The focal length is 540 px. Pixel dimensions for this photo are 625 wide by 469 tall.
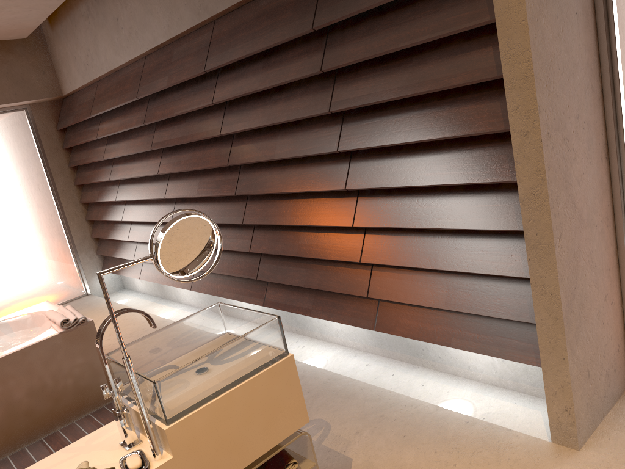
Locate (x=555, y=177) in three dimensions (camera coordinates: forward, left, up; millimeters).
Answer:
(1754, -788, 185)

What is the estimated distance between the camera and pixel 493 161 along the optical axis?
2.06 meters

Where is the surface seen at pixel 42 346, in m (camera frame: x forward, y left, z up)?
(2.88, 1.43, -0.59)

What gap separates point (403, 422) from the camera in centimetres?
233

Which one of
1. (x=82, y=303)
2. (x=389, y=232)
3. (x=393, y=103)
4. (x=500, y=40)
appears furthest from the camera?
(x=82, y=303)

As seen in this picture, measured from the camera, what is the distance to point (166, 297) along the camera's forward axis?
5154 millimetres

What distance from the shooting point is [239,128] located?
3.15 meters

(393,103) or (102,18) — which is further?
(102,18)

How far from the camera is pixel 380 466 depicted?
209 centimetres

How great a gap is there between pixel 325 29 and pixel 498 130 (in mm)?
1045

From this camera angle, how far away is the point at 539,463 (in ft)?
6.29

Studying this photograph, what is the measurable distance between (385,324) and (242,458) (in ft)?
4.60

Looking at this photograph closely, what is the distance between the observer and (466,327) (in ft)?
7.95

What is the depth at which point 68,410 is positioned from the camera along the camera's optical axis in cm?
297

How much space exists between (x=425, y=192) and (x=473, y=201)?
0.25m

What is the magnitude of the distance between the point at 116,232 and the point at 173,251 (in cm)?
415

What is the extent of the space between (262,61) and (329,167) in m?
0.72

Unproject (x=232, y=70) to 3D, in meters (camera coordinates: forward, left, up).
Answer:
(3.16, 0.47, 0.96)

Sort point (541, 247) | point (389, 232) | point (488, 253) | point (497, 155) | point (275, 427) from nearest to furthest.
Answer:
1. point (275, 427)
2. point (541, 247)
3. point (497, 155)
4. point (488, 253)
5. point (389, 232)

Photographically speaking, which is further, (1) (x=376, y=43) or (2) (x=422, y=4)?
(1) (x=376, y=43)

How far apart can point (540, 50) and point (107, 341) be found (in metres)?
3.66

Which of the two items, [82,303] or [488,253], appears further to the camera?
[82,303]

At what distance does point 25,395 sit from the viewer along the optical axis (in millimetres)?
2830
